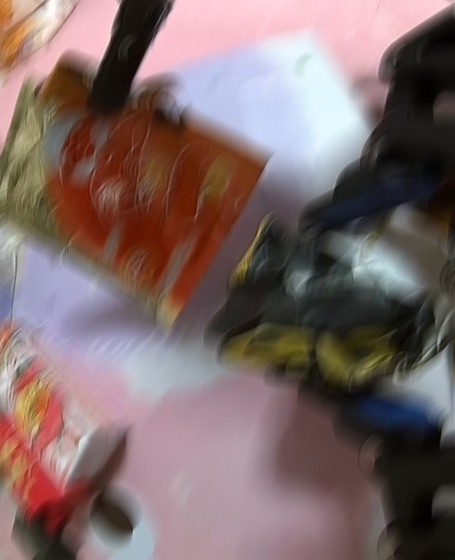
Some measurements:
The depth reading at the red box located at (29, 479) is 16.2 centimetres.
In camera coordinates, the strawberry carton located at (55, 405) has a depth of 17.9 centimetres.
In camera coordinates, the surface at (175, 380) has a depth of 20.1 centimetres.
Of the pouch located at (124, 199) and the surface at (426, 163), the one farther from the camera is the pouch located at (124, 199).
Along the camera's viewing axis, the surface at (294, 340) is 8.1 centimetres out.
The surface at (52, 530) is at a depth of 18.0 centimetres.
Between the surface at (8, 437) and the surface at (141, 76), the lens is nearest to the surface at (8, 437).
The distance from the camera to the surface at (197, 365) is 20.0 centimetres.
